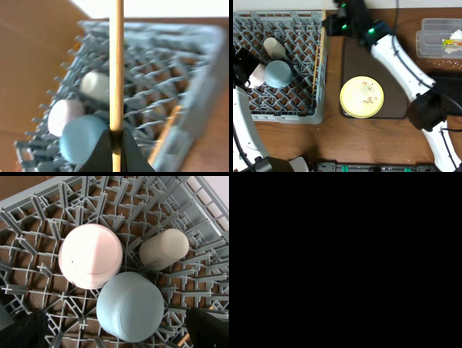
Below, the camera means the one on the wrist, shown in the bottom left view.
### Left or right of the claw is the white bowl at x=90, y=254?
left

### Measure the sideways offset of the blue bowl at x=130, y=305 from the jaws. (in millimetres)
right by 25 mm

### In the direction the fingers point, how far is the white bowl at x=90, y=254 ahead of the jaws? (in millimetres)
157 mm

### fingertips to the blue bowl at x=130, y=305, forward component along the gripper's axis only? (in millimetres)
111 mm

